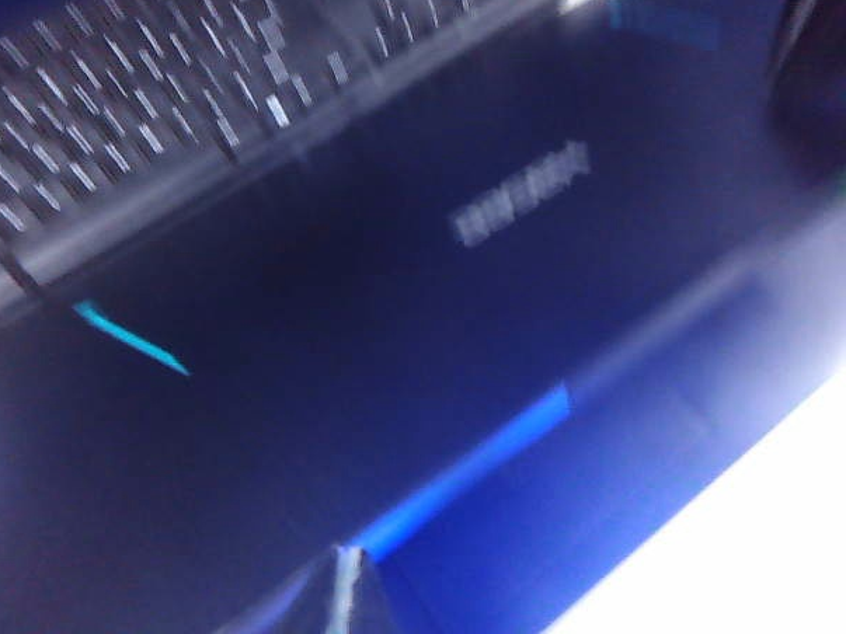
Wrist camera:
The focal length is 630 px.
(1) The gripper tips — how far from the separate keyboard at (159,101)?
Solution: Close to 304mm.
